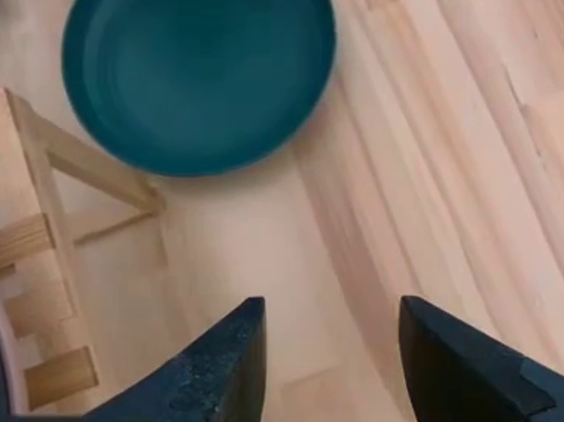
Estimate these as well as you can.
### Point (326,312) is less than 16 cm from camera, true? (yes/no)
no

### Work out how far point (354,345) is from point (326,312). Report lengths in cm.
around 2.9 cm

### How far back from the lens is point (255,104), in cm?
around 35.6 cm

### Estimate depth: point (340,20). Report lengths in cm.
around 37.5 cm

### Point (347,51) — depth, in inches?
around 14.5 in

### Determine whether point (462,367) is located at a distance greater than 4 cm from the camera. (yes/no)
yes

